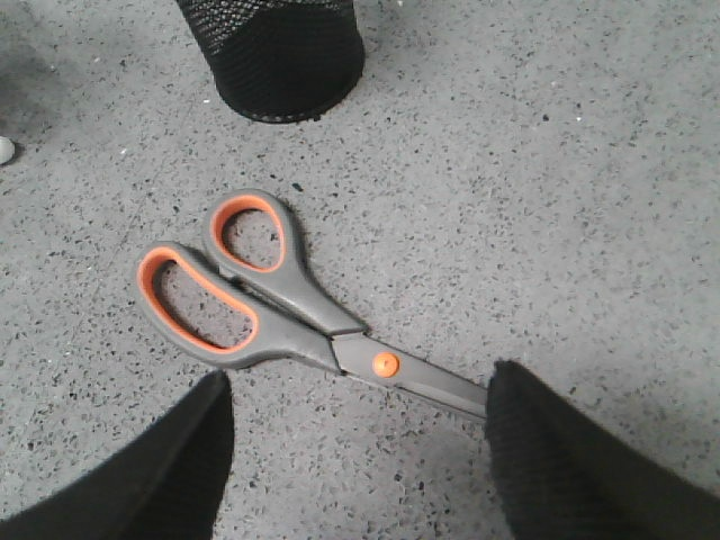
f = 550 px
[request] how far in front of the tool tip is the scissors, along the approach
Give it in centimetres.
[reply] Around 10.5 centimeters forward.
[request] The gripper needs to line up with the scissors; what side-to-side move does that take in centimetres?
[reply] Just about 2.4 centimeters left.
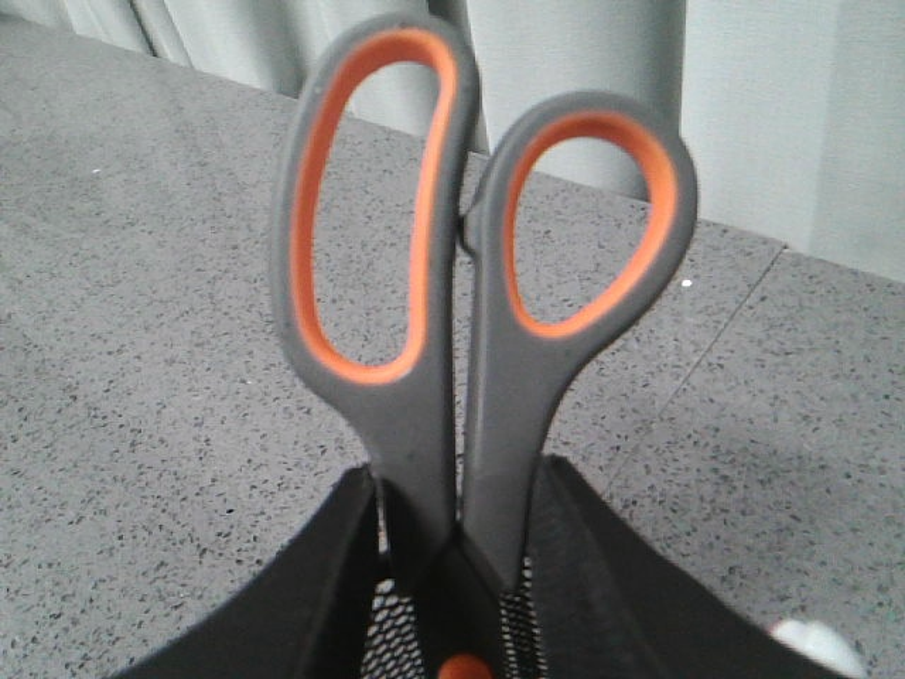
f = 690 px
[request] The gripper needs to line up with the scissors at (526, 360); what side-to-side move does that take in centimetres?
[reply] Just about 1.0 centimeters right.
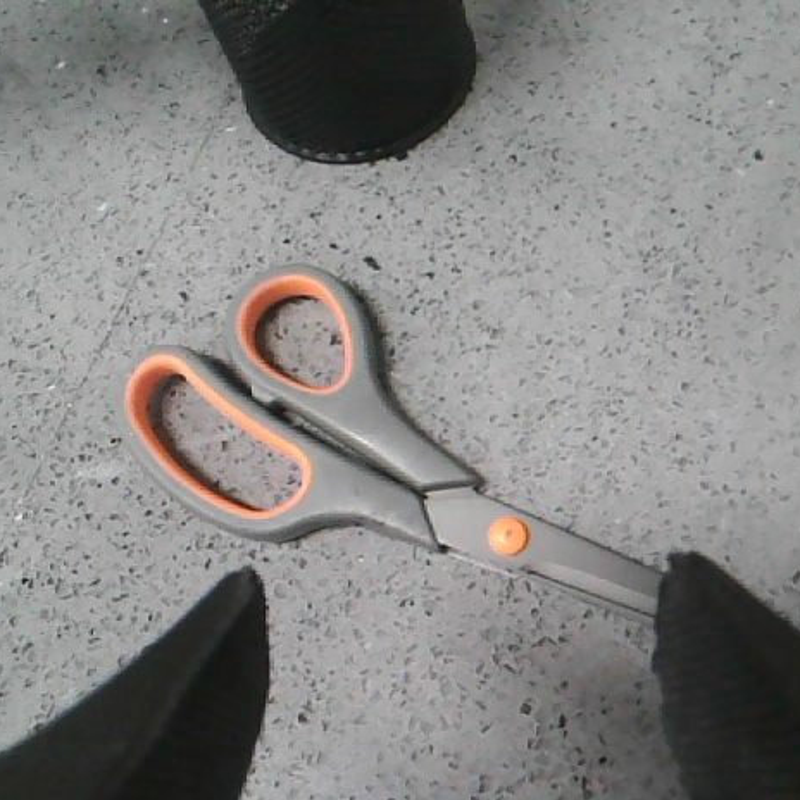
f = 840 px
[request] The gripper needs to line up with the scissors; what side-to-side move does that take in centimetres?
[reply] Just about 2.4 centimeters left.
